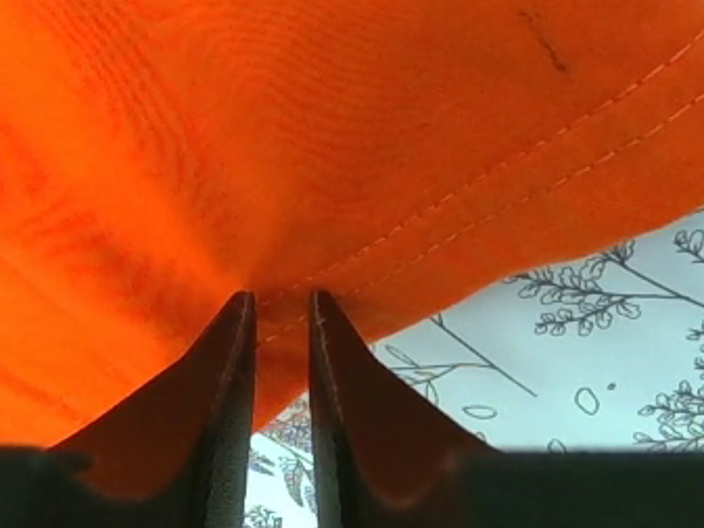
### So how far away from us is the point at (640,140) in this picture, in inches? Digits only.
4.7

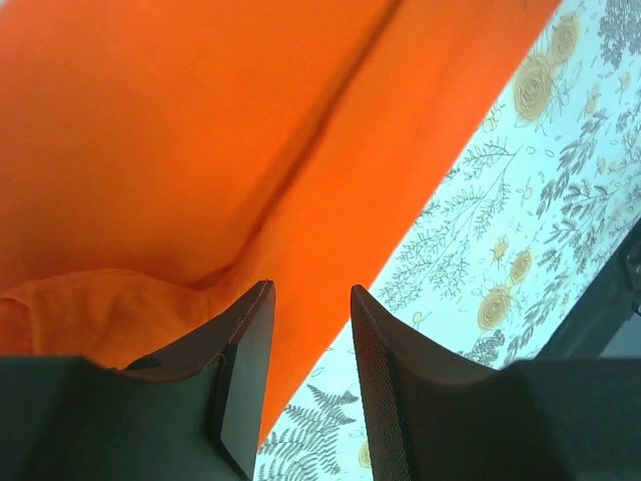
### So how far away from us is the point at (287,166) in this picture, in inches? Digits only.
7.7

